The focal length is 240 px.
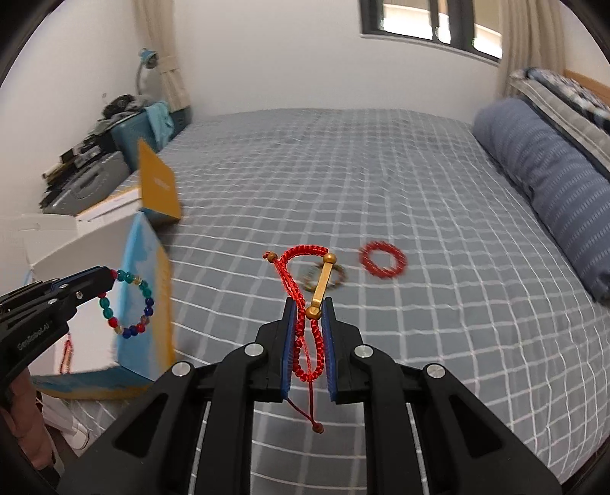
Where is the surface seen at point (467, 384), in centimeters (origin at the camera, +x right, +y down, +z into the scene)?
(18.4, 16.1, 19.5)

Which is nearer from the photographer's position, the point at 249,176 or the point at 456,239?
the point at 456,239

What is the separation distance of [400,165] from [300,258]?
1.515ft

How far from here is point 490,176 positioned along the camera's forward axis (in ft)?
1.923

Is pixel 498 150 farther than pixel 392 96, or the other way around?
pixel 392 96

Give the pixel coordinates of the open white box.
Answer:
(50, 259)

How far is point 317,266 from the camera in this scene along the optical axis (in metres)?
0.348

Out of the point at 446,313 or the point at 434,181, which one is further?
the point at 434,181

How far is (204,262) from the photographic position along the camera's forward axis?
1.202 ft

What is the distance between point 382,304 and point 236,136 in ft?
2.984

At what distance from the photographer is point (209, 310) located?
0.296 meters

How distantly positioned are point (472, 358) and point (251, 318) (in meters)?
0.289

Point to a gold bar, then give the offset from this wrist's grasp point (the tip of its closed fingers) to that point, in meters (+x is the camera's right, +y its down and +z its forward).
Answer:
(318, 293), offset (0.003, -0.011, -0.003)

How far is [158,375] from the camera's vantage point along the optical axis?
190 mm

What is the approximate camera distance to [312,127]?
85.9 cm

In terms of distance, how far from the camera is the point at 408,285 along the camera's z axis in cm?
31.2

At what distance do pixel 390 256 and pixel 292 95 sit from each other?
100.5 centimetres

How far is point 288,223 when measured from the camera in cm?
44.1

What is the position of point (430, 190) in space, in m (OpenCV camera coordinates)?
(0.296, -0.142, 0.522)
